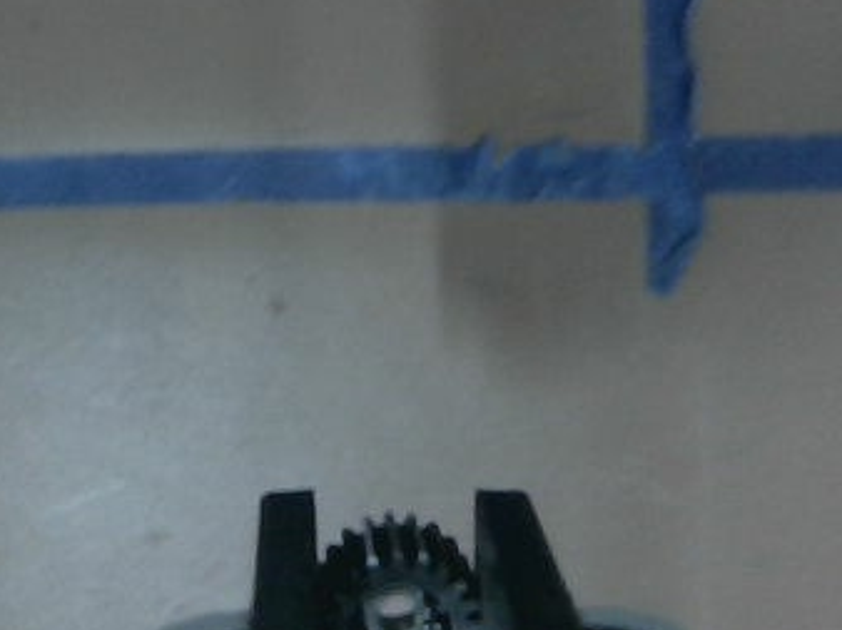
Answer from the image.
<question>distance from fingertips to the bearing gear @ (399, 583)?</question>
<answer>6 millimeters</answer>
